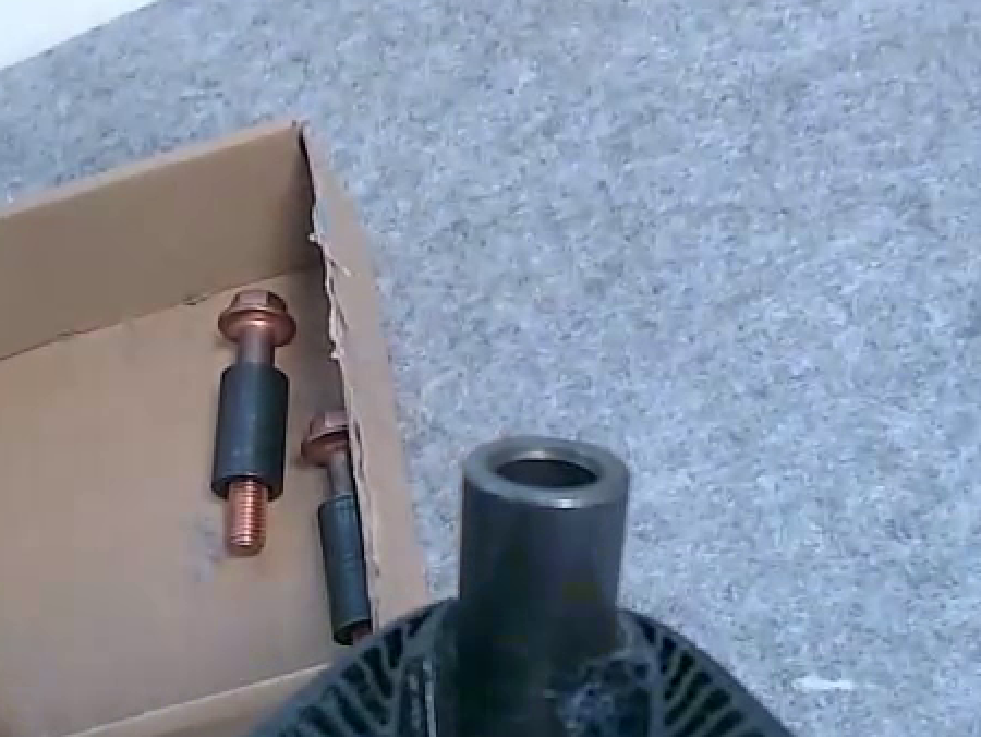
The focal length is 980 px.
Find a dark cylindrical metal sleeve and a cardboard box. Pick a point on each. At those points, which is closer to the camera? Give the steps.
Dark cylindrical metal sleeve: at (249, 437), depth ≈ 25.5 cm
Cardboard box: at (46, 354), depth ≈ 30.1 cm
Comparison: 25.5 < 30.1
Answer: dark cylindrical metal sleeve
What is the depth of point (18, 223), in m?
0.262
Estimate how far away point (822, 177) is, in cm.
28.1
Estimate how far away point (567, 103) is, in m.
0.312
